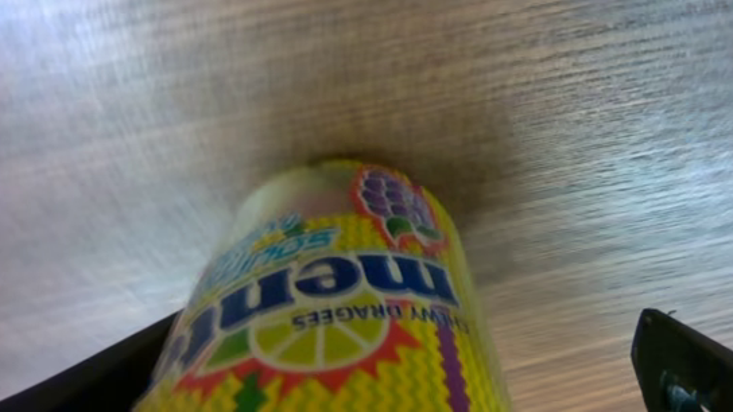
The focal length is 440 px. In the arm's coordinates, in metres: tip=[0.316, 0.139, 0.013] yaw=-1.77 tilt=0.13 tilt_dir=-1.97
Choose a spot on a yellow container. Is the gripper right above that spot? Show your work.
Yellow container: pixel (329, 323)
Spot straight below the gripper: (410, 256)
Offset right in the picture ≈ -0.016 m
Offset up in the picture ≈ 0.028 m (measured in the arm's xy plane; from this camera angle, the point appears below the landing spot)
Picture right, in the arm's axes = (cos(yaw), sin(yaw)) = (cos(-1.77), sin(-1.77)) = (-0.198, -0.980)
Picture up, in the arm's axes = (-sin(yaw), cos(yaw)) = (0.980, -0.198)
Move = offset right × picture right + offset up × picture up = -0.016 × (-0.198, -0.980) + 0.028 × (0.980, -0.198) = (0.031, 0.010) m
Goal = tip + move = (0.316, 0.139) + (0.031, 0.010) = (0.347, 0.149) m
Length of the move = √(0.031² + 0.010²) = 0.033 m
Lined up (within 0.02 m)? 0.033 ≥ 0.02, so no
